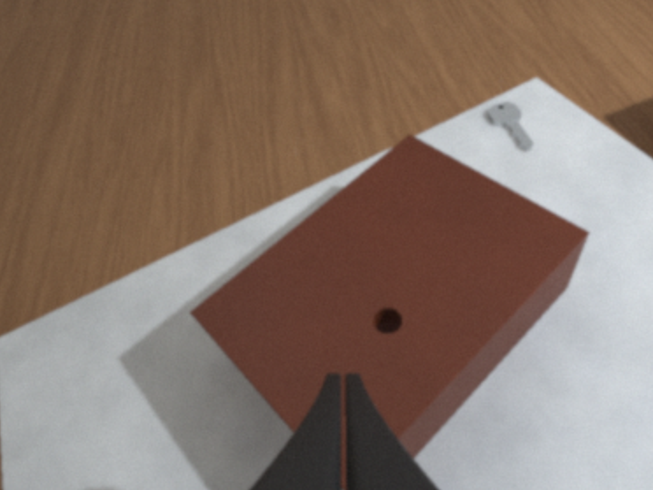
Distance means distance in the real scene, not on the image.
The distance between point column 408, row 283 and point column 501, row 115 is 178 mm.
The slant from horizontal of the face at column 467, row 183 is 0 deg.
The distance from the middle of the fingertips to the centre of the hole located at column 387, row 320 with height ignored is 49 mm.
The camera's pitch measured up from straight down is 38 deg.
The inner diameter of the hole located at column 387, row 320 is 12 mm.
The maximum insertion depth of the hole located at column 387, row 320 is 11 mm.
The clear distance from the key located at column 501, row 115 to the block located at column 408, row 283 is 71 mm.
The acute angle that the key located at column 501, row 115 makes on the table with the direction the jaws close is 76 deg.
